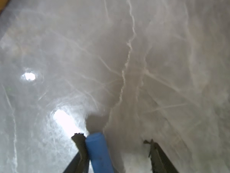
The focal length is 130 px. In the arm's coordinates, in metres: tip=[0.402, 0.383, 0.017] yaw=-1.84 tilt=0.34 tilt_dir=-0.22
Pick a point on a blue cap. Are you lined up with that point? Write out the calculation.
Blue cap: at (100, 159)
Where the gripper would land: (117, 147)
Gap right in the image ≈ -0.011 m
Gap up in the image ≈ -0.001 m
Image right, in the arm's axes = (cos(yaw), sin(yaw)) = (cos(-1.84), sin(-1.84)) = (-0.266, -0.964)
Image up, in the arm's axes = (-sin(yaw), cos(yaw)) = (0.964, -0.266)
Move = gap right * image right + gap up * image up = -0.011 * (-0.266, -0.964) + (-0.001) * (0.964, -0.266) = (0.002, 0.011) m
New position = tip + move = (0.402, 0.383) + (0.002, 0.011) = (0.404, 0.394) m
Distance to move = sqrt(0.002^2 + 0.011^2) = 0.011 m
Lined up (within 0.02 m)? 0.011 < 0.02, so yes
